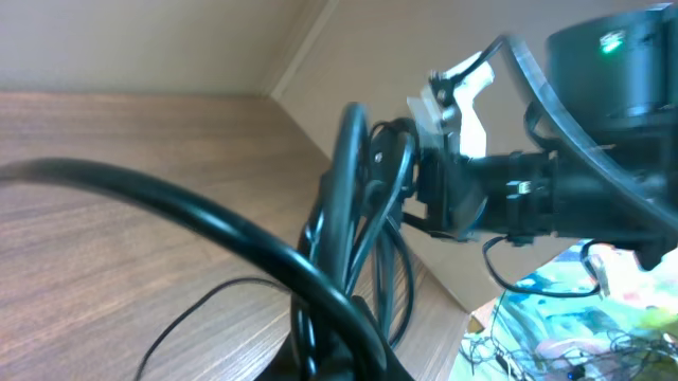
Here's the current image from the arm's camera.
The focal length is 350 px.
The depth at the spot at pixel (641, 24) is 17.5 cm.
Relative to the camera, the spot at pixel (135, 264) sits at a depth of 44.5 cm.
Between the spot at pixel (571, 35) and the spot at pixel (113, 129), the object deeper in the scene is the spot at pixel (113, 129).
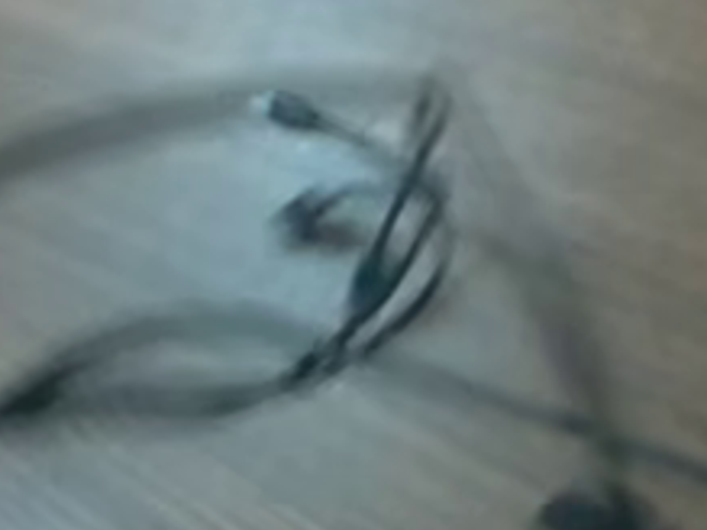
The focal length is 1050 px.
The depth at the spot at pixel (456, 454) is 35.0 cm.
Relative to the camera, the spot at pixel (350, 502) sits at a depth of 36.3 cm.
Between the spot at pixel (631, 344) and the spot at pixel (40, 121), the object deeper in the scene is the spot at pixel (40, 121).
